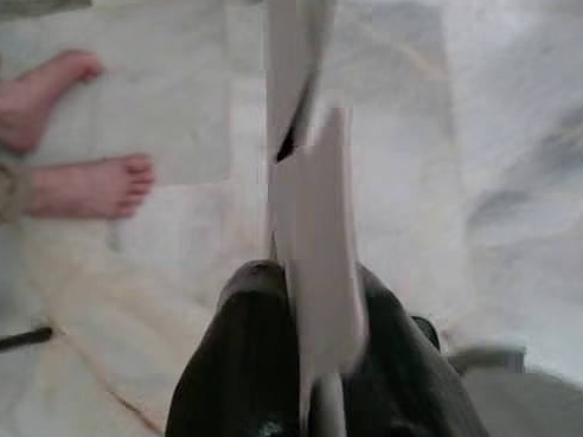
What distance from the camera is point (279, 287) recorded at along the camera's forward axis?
73 millimetres

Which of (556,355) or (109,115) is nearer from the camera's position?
(556,355)

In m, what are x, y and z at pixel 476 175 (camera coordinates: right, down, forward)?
(0.255, -0.058, 0.682)

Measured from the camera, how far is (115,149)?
751 millimetres

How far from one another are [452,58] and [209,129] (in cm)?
37.1

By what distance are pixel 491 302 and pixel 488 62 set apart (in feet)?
1.124

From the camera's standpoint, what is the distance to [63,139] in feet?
2.529

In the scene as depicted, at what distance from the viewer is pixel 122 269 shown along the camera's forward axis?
0.708m

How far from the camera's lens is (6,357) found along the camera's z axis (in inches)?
28.34

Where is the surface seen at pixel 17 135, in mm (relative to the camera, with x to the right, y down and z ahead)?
(-435, -132, 739)

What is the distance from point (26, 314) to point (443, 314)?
2.052ft

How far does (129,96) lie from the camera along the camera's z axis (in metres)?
0.772

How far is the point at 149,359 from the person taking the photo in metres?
0.677

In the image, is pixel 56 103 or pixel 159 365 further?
pixel 56 103

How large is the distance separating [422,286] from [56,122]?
2.070 ft

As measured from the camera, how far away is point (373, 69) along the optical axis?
0.726 meters

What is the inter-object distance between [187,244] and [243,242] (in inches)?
3.30

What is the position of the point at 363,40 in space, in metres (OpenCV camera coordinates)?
(0.106, -0.265, 0.737)

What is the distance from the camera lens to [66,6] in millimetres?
824

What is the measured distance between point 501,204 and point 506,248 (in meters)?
0.060
